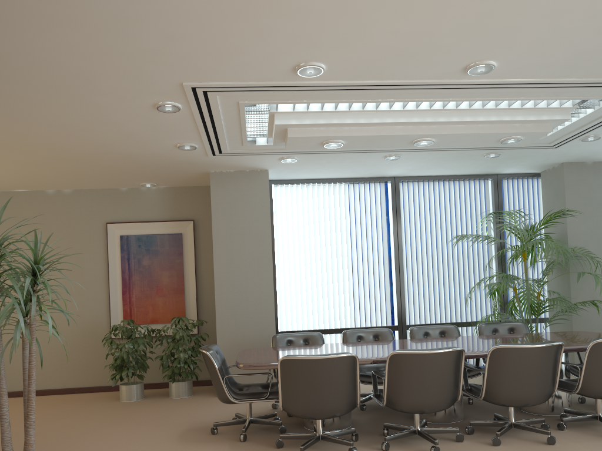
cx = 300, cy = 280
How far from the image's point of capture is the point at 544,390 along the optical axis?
4.29 metres

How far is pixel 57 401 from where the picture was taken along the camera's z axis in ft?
23.3

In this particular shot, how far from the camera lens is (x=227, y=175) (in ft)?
23.0

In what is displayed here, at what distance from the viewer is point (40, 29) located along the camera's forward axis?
10.4 ft

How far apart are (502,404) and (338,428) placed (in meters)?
1.54

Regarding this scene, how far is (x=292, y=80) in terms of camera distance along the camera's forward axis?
4.12 m

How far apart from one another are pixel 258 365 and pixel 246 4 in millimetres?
2787

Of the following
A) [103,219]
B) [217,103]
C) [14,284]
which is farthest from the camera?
[103,219]

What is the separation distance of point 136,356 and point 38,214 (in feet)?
8.89

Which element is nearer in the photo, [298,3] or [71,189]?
[298,3]

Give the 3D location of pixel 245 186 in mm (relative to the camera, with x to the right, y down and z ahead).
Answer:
(-754, -1279, 7036)

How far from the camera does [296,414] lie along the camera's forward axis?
422 centimetres

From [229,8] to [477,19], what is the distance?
1569mm

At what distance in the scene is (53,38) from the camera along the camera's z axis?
330cm

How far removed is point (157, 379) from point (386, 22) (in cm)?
610

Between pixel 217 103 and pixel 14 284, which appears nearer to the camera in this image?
pixel 14 284

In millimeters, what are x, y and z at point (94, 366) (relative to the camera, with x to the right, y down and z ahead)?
(-3073, 1282, 7710)

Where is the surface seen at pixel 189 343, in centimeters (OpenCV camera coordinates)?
(-154, 86, 714)

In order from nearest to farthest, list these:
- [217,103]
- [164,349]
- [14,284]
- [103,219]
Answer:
1. [14,284]
2. [217,103]
3. [164,349]
4. [103,219]

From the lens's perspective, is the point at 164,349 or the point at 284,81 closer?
the point at 284,81

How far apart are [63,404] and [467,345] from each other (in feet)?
17.2

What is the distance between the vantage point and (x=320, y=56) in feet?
12.2

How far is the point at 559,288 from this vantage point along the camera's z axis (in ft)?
25.2
